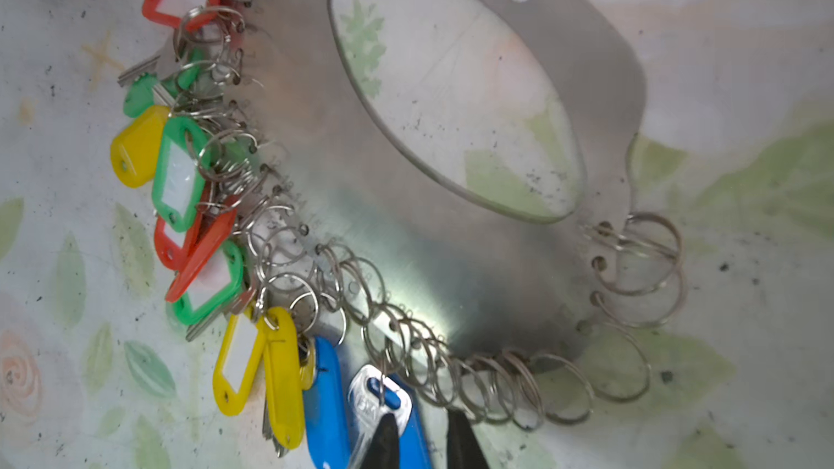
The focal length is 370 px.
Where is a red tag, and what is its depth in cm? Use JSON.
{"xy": [221, 227], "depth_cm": 14.5}
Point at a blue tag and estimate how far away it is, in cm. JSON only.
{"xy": [324, 399], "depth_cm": 13.8}
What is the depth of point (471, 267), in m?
0.126
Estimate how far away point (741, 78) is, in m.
0.101
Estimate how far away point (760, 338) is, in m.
0.101
